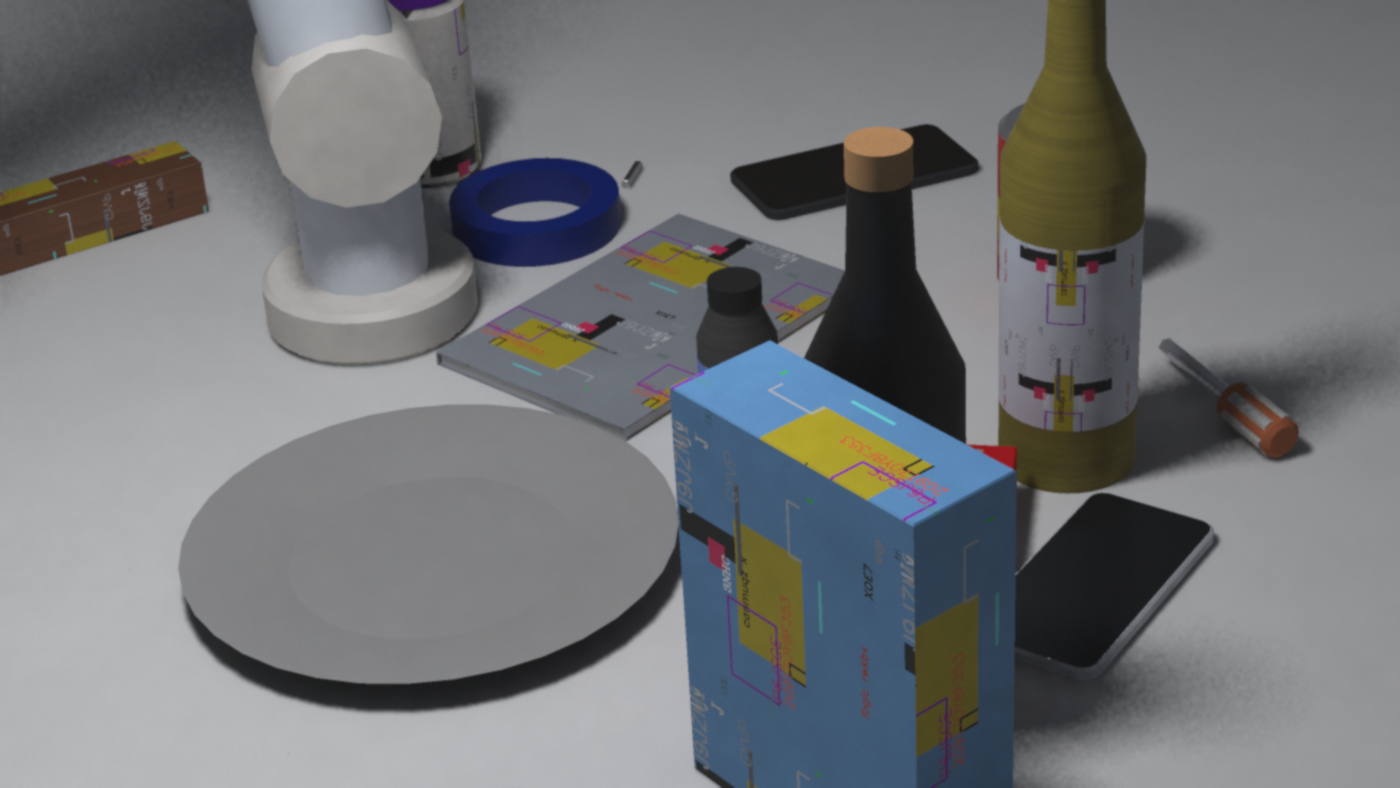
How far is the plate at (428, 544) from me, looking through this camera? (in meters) 1.44
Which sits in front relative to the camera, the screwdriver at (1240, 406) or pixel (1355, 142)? screwdriver at (1240, 406)
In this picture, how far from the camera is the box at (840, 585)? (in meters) 1.11
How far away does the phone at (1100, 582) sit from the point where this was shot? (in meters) 1.37
